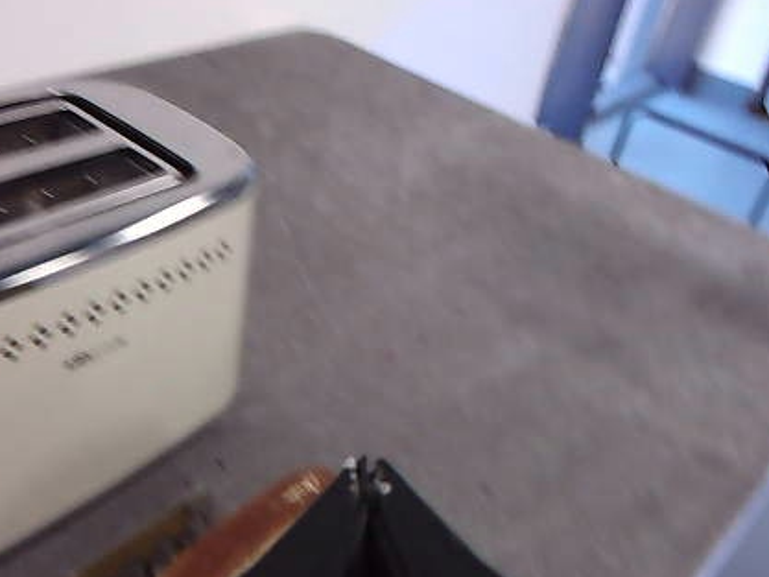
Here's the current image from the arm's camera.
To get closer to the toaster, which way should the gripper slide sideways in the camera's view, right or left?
left

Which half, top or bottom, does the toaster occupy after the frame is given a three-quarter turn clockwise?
bottom

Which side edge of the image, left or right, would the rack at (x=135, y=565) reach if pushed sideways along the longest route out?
right

